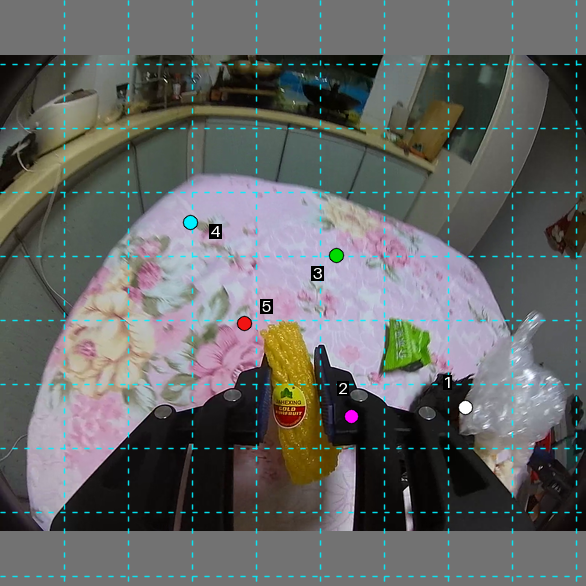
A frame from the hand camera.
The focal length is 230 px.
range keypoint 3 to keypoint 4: 18.7cm
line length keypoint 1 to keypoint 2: 10.1cm
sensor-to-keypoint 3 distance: 27.5cm
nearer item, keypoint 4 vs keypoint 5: keypoint 5
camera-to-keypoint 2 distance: 6.7cm
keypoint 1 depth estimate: 10.0cm
